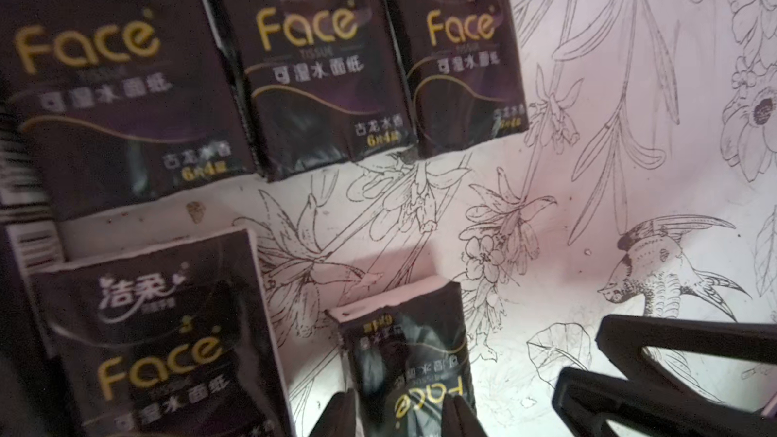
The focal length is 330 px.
**Give me the in-plane correction for aiming the gripper at the black packet at [158, 323].
(A) left: 6.0 centimeters and down: 3.2 centimeters
(B) left: 6.0 centimeters and up: 3.2 centimeters
(C) right: 6.0 centimeters and up: 3.2 centimeters
(D) right: 6.0 centimeters and down: 3.2 centimeters**
B

**The box at [90, 12] left of the gripper?
(A) Yes
(B) No**
A

**how far in front of the tool tip is the box at [90, 12], along the approach**
2.1 centimeters

**Range to the black packet at [158, 323]?
(A) 8.1 centimeters
(B) 4.9 centimeters
(C) 13.4 centimeters**
A

**The box at [90, 12]: does the gripper go up or down in its camera picture to point straight at it?
(A) up
(B) down**
A

